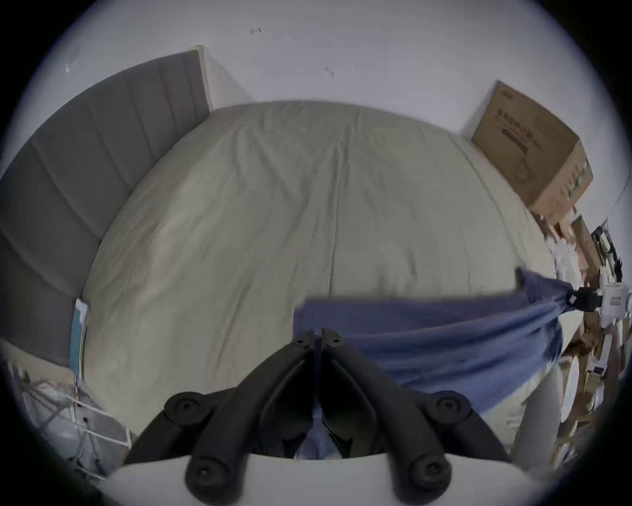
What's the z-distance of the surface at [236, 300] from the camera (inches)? 9in
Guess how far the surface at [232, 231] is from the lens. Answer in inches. 11in
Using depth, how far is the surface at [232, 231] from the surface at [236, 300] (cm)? 11cm
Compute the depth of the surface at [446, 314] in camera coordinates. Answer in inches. 9in
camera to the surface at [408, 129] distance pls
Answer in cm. 59cm
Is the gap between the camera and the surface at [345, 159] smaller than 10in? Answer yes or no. No
